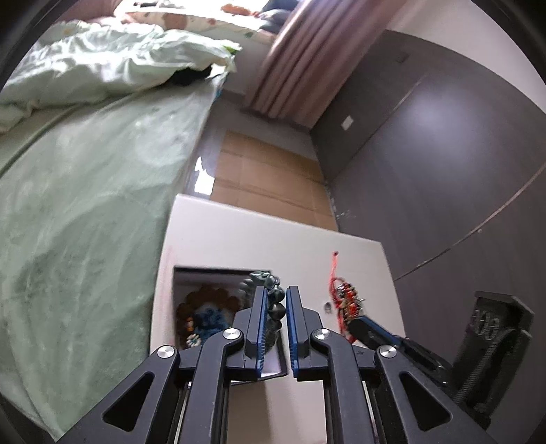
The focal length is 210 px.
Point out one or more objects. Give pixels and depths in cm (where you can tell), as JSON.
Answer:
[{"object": "dark bead bracelet", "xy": [270, 294]}, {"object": "open box", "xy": [183, 273], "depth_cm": 19.0}]

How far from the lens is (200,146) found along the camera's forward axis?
1.042m

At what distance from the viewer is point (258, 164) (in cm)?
115.5

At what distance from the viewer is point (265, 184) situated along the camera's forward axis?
107.8 cm

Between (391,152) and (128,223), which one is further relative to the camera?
(391,152)

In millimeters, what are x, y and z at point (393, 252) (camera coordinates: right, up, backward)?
(488, -117, -766)

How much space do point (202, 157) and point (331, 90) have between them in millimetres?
1069

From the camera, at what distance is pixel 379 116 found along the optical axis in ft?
3.187

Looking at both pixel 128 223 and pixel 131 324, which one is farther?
pixel 128 223

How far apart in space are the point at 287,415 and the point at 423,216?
0.780 metres

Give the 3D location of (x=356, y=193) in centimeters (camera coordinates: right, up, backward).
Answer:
(43.1, 15.4, -105.3)

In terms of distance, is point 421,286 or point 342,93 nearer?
point 421,286

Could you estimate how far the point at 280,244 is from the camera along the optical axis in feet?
1.075

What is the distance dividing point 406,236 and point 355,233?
30.2 cm

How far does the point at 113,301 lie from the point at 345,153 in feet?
4.240

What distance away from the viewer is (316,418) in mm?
182

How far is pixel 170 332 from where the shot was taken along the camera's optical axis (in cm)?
18.8

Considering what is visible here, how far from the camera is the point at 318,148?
1.510 metres
